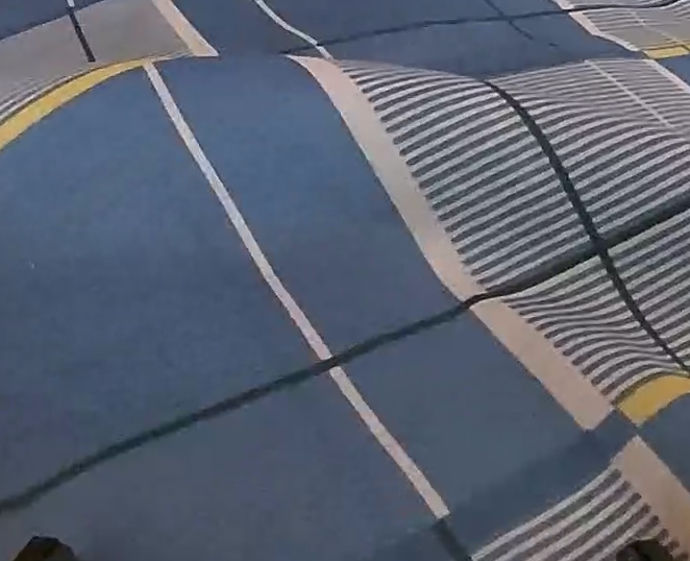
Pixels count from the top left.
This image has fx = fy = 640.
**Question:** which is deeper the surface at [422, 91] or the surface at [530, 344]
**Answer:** It would be the surface at [422, 91].

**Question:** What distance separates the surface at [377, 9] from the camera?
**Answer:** The surface at [377, 9] sits about 0.269 metres away.

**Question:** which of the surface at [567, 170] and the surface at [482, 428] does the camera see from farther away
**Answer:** My answer is the surface at [567, 170].

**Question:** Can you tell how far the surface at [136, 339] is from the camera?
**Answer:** Maybe 0.142 metres.

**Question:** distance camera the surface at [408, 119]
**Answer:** Approximately 0.159 metres.

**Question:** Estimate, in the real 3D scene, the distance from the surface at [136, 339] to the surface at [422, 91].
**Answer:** The distance is about 0.095 metres.

